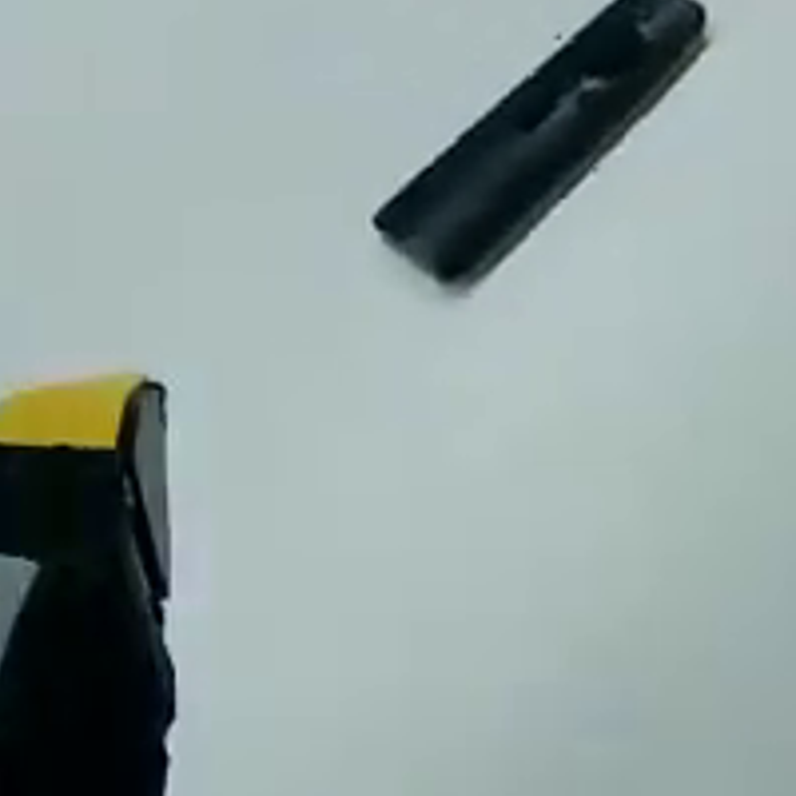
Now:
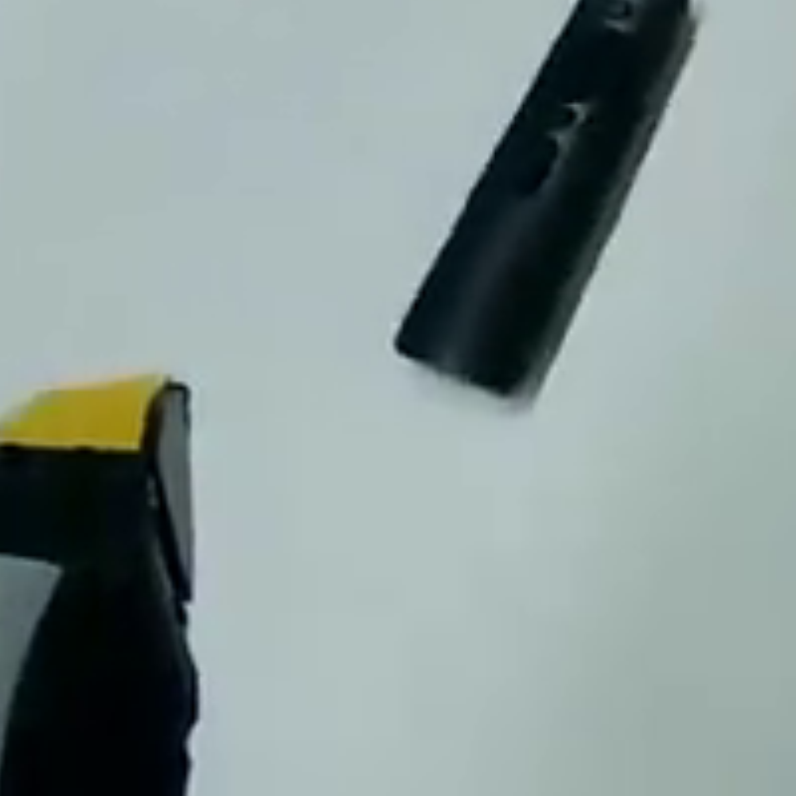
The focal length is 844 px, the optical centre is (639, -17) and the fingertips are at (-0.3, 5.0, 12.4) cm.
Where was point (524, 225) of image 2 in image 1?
[516, 156]
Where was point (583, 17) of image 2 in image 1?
[613, 13]
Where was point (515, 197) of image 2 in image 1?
[514, 130]
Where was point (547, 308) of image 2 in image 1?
[511, 224]
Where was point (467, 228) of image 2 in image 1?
[467, 145]
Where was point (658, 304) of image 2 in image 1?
[602, 248]
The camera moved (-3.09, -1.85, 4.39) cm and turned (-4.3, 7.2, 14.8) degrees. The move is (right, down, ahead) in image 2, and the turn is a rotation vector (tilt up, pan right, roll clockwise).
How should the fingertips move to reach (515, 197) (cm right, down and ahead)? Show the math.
Same point in image 1: (514, 130)
Lens distortion: small
With the camera's turn undone = (514, 130) rotated by (4.3, -7.2, -14.8) degrees = (441, 110)
Shift in y = 110 - 197 = -87 px
Pixels from centre = 110 - (-17) = 127 px
Depth = (focal length * move down - pixels from centre * move ahead) / shift = (844 * (-1.85) - 127 * 4.39) / (-87) = (-1561.4 - 557.53) / (-87) = -2118.93 / (-87) = 24.4 cm
Right of the camera ≈ -3.7 cm
Down from the camera ≈ 6.4 cm
Offset = (right, down, depth) - fingertips = (-3.7, 6.4, 24.4) - (-0.3, 5.0, 12.4) = (-3.4, 1.4, 12.0) cm
Would closing now pinch that exact spot? no
